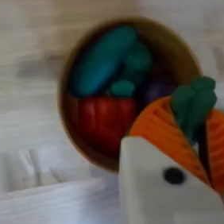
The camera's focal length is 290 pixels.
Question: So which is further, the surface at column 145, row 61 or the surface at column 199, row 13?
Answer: surface at column 199, row 13

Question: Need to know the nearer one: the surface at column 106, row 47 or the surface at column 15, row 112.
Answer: surface at column 106, row 47

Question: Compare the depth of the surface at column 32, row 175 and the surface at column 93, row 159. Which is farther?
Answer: surface at column 32, row 175

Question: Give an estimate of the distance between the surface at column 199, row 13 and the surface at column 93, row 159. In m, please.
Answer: 0.257

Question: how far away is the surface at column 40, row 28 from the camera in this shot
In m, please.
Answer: 0.368

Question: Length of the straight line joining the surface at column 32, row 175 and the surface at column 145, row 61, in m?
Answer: 0.192

